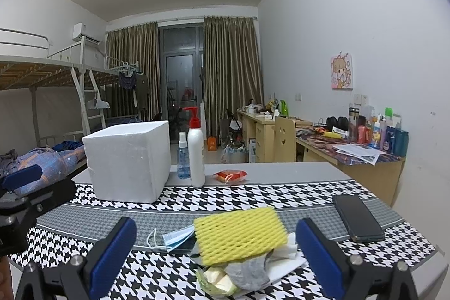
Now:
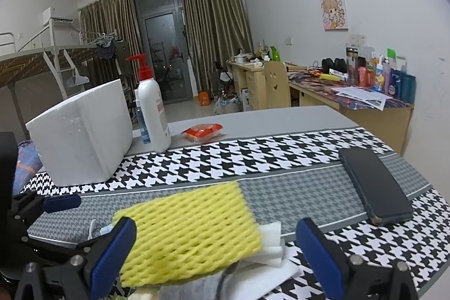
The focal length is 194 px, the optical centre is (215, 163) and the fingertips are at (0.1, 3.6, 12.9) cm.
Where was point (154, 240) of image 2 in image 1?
[226, 235]
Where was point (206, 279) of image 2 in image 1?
[257, 259]
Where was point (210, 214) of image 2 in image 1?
[259, 222]
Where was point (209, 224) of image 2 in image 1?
[259, 227]
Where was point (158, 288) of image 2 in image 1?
[225, 265]
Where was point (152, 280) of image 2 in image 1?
[225, 258]
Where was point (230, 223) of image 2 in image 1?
[271, 227]
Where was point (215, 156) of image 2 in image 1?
[243, 194]
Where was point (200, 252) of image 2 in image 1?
[254, 242]
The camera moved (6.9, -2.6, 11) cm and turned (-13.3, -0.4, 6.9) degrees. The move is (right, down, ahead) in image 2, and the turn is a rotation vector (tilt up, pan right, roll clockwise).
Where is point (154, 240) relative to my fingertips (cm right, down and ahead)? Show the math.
In image 1: (226, 235)
Lens distortion: too large to triangulate
Depth ≈ 13.2 cm
Right of the camera ≈ -4.6 cm
Down from the camera ≈ 5.8 cm
Offset = (right, down, depth) - fingertips = (-4.6, 5.8, 13.2) - (0.1, 3.6, 12.9) = (-4.7, 2.2, 0.3) cm
Between the fingers? no
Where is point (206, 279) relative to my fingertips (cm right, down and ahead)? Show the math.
In image 1: (257, 259)
Lens distortion: noticeable, but triangulation still works here
With the camera's turn undone = (257, 259) rotated by (13.3, 0.4, -6.9) degrees = (263, 203)
Parallax in y = 203 - 279 = -76 px
Pixels from centre = 203 - 163 = 40 px
Depth = (focal length · move down - pixels from centre · move ahead) / parallax = (194 · (-2.6) - 40 · 11) / (-76) = (-504.4 - 440) / (-76) = -944.4 / (-76) = 12.4 cm
Right of the camera ≈ -0.7 cm
Down from the camera ≈ 8.6 cm
Offset = (right, down, depth) - fingertips = (-0.7, 8.6, 12.4) - (0.1, 3.6, 12.9) = (-0.8, 5.0, -0.5) cm
Between the fingers? no
